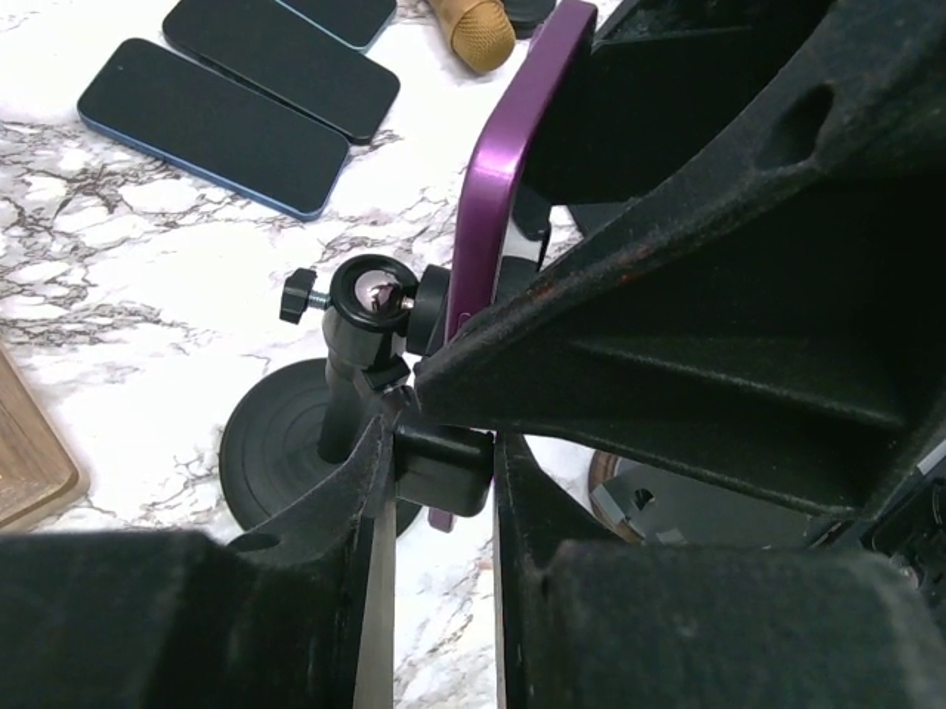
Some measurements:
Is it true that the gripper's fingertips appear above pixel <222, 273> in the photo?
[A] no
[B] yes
A

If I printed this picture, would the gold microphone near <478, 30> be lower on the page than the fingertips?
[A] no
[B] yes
A

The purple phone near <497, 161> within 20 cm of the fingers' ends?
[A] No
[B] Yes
B

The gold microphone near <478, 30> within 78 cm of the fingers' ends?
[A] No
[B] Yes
B

